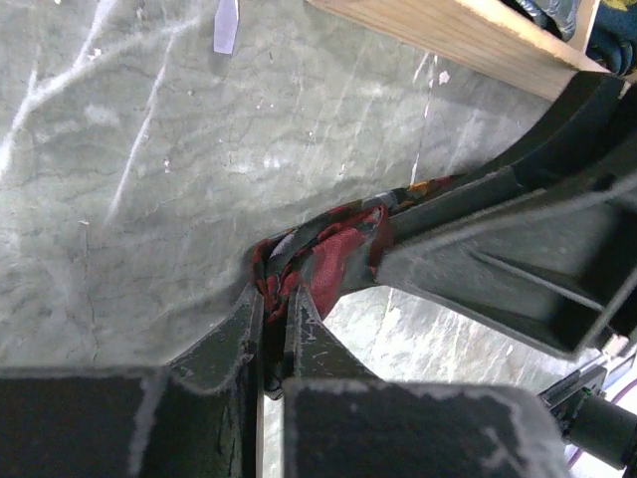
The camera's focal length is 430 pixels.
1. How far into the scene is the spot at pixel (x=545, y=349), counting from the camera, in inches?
6.3 in
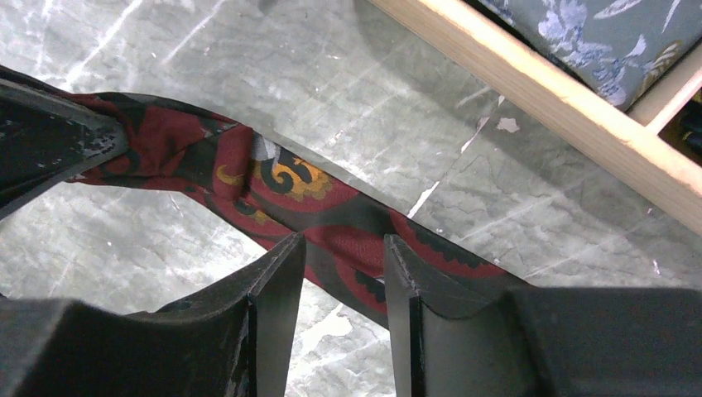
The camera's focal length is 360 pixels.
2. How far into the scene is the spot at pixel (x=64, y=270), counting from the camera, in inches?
8.3 in
